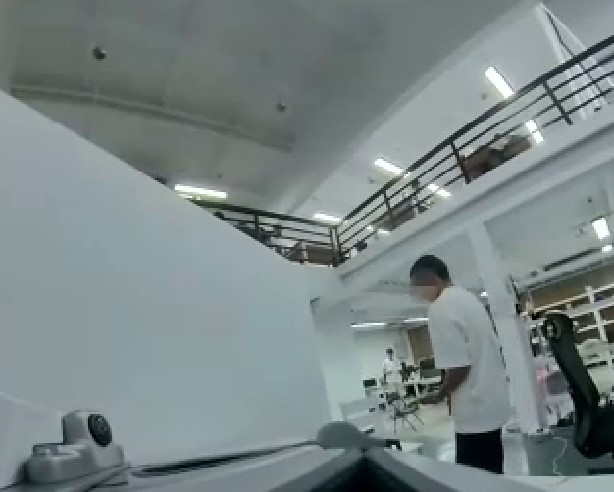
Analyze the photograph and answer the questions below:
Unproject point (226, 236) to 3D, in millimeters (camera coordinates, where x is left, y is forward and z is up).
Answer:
(614, 2305, 83)

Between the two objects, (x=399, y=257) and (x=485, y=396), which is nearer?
(x=485, y=396)

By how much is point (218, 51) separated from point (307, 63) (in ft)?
4.529

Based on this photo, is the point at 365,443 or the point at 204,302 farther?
the point at 204,302

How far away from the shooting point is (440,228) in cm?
330.3

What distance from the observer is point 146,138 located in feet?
18.355

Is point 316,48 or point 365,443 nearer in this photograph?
point 365,443

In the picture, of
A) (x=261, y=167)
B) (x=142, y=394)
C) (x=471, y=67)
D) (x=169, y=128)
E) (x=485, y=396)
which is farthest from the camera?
(x=261, y=167)

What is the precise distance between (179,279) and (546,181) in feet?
10.683

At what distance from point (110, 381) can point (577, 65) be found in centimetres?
502.5

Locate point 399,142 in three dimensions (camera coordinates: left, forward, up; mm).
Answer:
(-1843, 5967, 2219)

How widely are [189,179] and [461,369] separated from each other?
697.9 centimetres

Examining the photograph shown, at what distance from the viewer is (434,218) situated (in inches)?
130.64

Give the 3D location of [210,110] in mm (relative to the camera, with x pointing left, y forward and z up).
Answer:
(1777, 5373, 2476)

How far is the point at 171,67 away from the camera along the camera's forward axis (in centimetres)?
453.6

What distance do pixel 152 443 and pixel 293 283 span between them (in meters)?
1.571

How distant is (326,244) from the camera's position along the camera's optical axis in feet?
17.629

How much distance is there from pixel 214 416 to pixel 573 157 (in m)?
3.616

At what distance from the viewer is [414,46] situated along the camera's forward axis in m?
3.886

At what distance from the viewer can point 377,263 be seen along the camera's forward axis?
411.5 centimetres

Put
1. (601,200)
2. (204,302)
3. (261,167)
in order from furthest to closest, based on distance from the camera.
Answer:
(261,167) > (601,200) > (204,302)

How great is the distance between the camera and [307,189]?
21.196 ft

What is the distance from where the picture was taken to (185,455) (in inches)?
52.21
